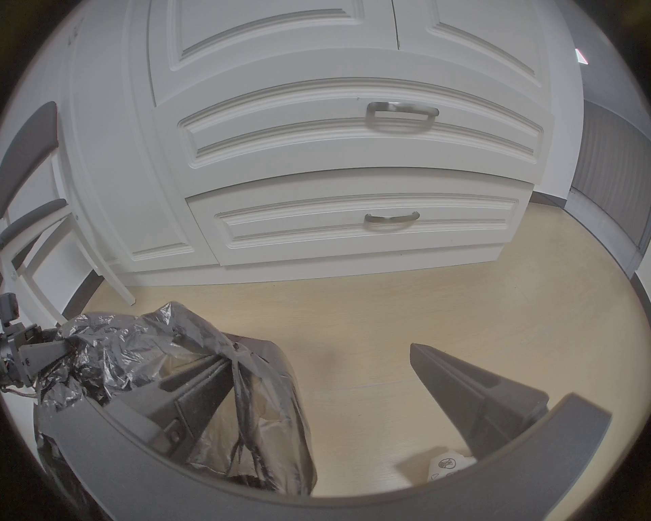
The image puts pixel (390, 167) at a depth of 10.2 inches.
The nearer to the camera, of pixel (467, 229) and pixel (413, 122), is pixel (413, 122).
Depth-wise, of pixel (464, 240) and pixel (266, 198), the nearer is pixel (266, 198).
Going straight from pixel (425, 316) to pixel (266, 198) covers 15.6 inches.
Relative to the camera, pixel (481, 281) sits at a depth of 14.9 inches.
